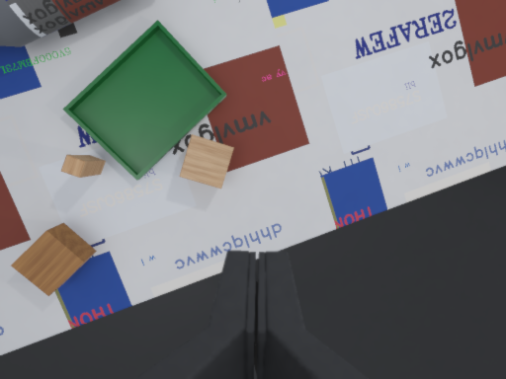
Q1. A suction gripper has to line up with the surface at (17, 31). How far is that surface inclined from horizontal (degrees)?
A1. 70

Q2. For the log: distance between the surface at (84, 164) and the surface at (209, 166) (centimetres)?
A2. 10.6

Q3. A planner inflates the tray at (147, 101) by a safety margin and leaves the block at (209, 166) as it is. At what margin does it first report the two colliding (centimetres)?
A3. 0.7

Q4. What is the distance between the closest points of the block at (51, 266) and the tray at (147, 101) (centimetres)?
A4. 8.4

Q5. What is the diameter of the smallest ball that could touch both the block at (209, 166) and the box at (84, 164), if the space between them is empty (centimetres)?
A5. 7.7

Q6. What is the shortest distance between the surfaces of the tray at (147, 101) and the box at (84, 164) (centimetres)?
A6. 1.0

